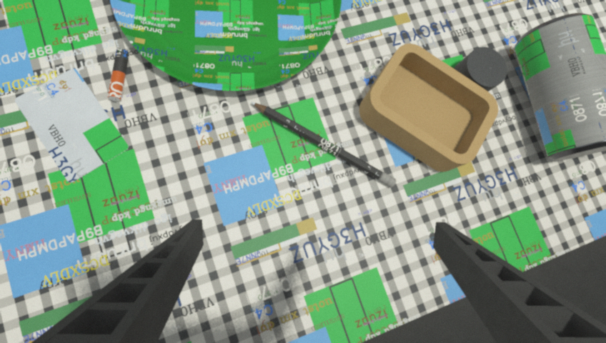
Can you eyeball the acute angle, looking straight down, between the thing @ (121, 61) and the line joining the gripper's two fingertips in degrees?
about 87°

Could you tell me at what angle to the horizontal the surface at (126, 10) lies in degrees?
about 23°

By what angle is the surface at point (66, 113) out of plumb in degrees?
about 90°

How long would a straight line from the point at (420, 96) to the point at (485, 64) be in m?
about 0.065 meters

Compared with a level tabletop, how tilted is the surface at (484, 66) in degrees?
about 0°

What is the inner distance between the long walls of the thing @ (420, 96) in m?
about 0.060 meters

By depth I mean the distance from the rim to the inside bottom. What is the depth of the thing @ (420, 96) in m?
about 0.025 meters

